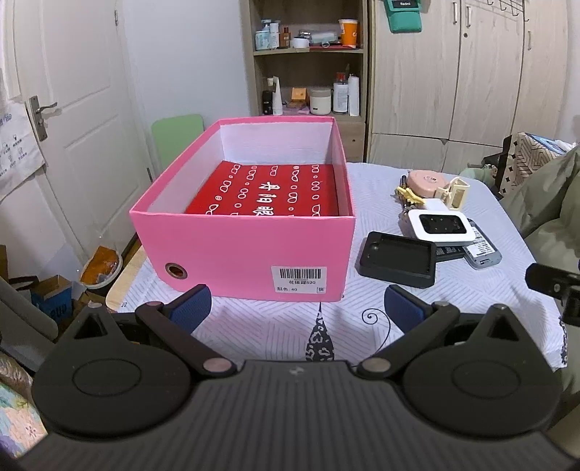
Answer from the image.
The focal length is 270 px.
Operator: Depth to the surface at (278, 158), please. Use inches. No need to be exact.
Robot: The estimated depth of the surface at (278, 158) from the camera is 18 inches.
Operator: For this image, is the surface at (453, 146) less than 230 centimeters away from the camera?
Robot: yes
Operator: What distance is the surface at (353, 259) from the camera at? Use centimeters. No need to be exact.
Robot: The range from the camera to the surface at (353, 259) is 31 centimeters.
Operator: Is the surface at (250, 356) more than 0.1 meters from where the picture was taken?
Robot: yes
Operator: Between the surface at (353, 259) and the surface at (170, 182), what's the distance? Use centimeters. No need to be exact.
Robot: The estimated distance from the surface at (170, 182) to the surface at (353, 259) is 23 centimeters.
